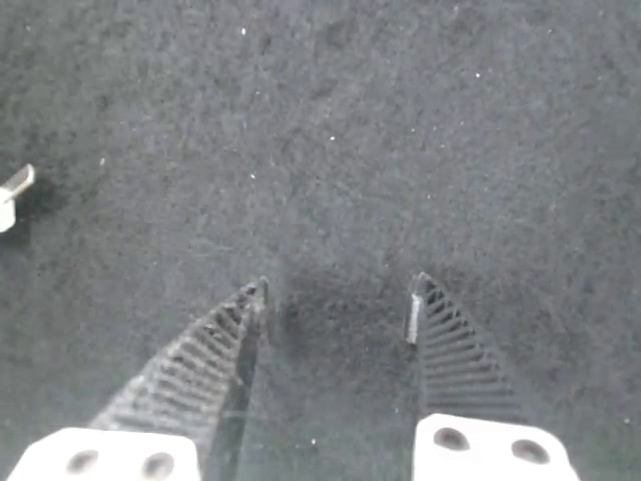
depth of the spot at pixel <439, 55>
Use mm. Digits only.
125

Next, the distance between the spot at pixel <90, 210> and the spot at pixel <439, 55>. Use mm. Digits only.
107

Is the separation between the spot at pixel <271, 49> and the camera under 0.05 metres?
no

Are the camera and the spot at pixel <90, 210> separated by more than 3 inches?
yes

